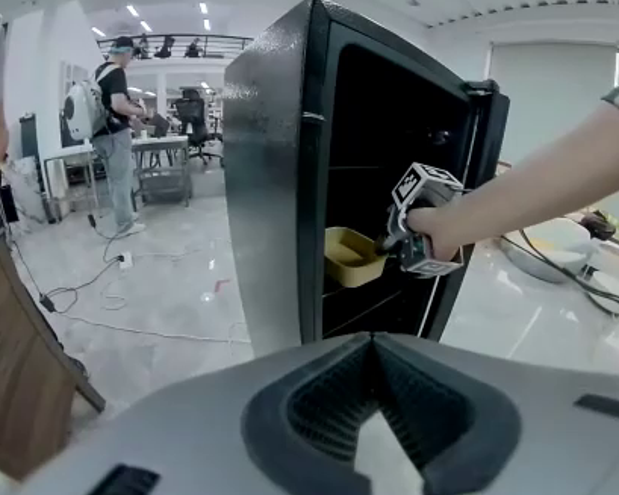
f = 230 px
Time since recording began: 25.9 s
1. Based on this photo, what's the distance between point [509, 141] and point [211, 235] in metres?
3.610
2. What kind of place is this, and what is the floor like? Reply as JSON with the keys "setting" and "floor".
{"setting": "indoor workspace", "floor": "pale and shiny"}
3. Report the point-to-point distance between point [368, 46] and the fridge at [280, 188]. (in metres)
0.173
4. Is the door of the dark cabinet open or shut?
Open
5. Find the real distance, not the image one, between point [280, 265] and point [533, 338]. (in metres)
1.568
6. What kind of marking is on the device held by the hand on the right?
It has black and white square marker patterns on its faces.
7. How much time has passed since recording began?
25.9 seconds have passed since recording began.
8. Find the distance between the fridge at [280, 188] and the camera. (in metres)
0.239
